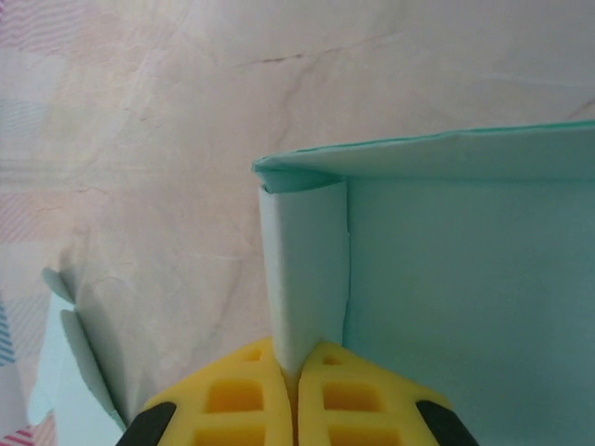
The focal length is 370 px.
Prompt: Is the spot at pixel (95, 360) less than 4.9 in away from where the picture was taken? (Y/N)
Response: N

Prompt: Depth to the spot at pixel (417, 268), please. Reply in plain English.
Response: 3.8 in, roughly.

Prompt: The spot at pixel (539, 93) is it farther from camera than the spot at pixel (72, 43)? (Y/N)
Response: N

